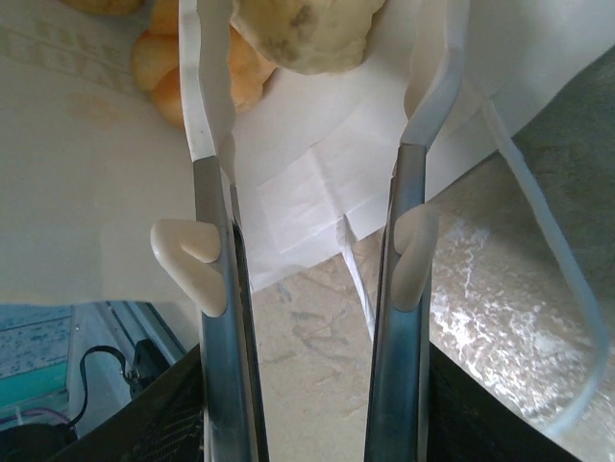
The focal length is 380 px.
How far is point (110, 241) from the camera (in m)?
0.154
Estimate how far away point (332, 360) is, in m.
0.188
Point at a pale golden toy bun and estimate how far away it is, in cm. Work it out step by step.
Location: (155, 57)
Endpoints: (149, 90), (159, 35)
Size in pixels = sqrt((159 - 149)^2 + (90 - 35)^2) = 56 px
True size: about 2.8 cm
Depth = focal length * true size / size in pixels = 380 * 2.8 / 56 = 19.0 cm
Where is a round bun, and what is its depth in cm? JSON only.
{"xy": [165, 95], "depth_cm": 19.5}
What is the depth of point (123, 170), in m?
0.173
